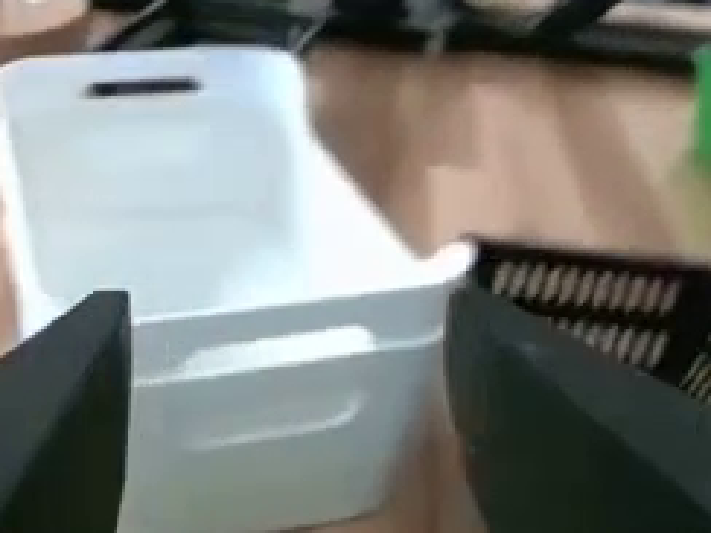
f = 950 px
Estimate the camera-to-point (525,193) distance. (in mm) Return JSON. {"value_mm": 560}
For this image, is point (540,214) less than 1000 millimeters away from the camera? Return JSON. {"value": true}
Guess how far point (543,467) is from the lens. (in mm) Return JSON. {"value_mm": 89}
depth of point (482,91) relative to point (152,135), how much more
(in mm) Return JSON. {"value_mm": 266}
